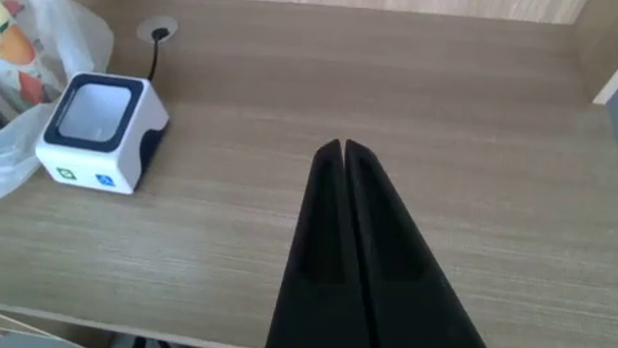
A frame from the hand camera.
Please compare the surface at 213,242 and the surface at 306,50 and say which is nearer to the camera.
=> surface at 213,242
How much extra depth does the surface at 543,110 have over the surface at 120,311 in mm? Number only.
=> 128
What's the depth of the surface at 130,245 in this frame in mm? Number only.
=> 414
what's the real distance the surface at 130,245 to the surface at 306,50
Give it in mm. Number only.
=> 332
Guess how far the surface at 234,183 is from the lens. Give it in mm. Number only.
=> 456
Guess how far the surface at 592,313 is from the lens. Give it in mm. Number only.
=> 385
